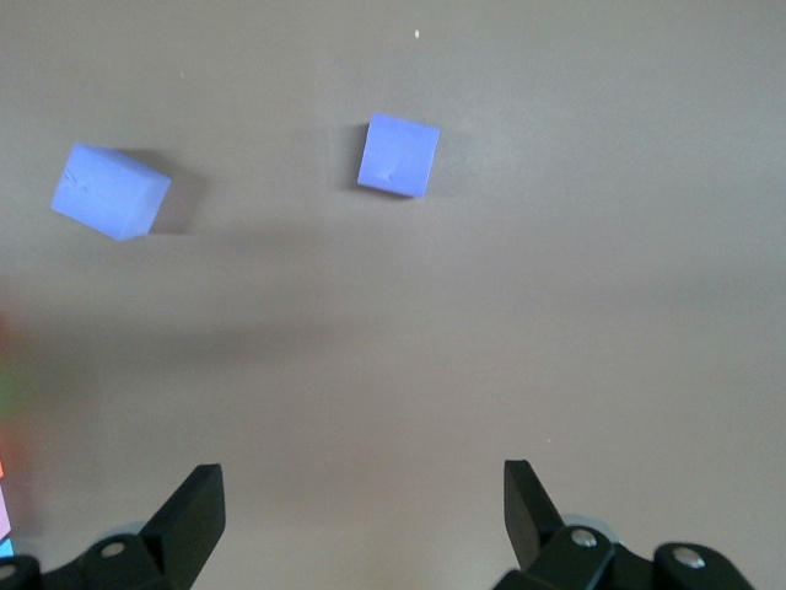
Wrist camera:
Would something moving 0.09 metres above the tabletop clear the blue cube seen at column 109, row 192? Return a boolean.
true
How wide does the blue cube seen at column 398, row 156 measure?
It measures about 0.058 metres.
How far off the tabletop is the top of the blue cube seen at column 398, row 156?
Its top is 0.057 metres up.
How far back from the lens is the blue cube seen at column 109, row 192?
Roughly 0.395 metres from the viewpoint.
